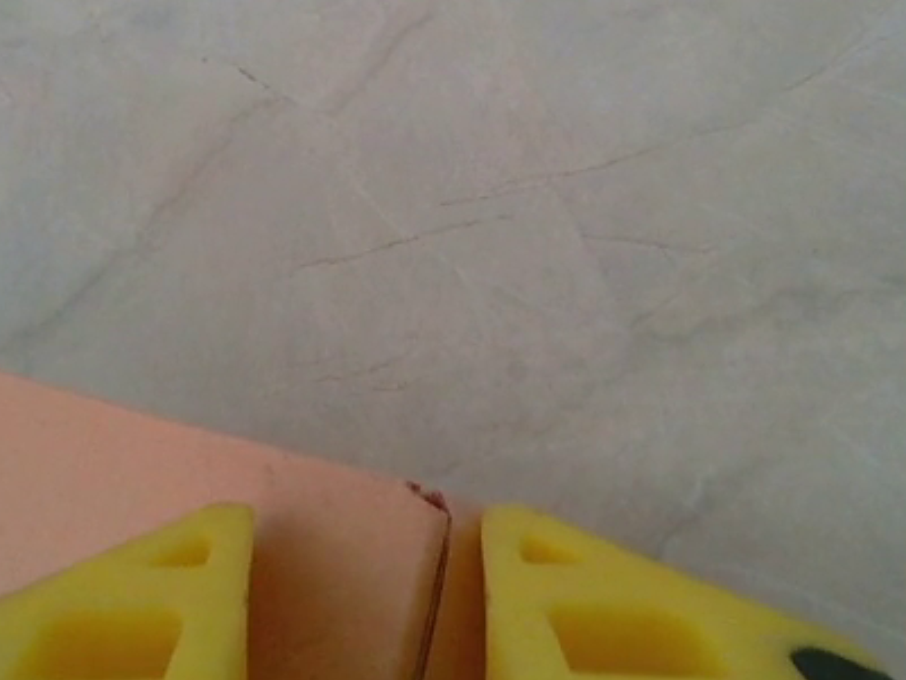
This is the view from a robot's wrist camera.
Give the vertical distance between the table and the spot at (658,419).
approx. 0.000 m
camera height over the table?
approx. 0.175 m
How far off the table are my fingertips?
approx. 0.096 m
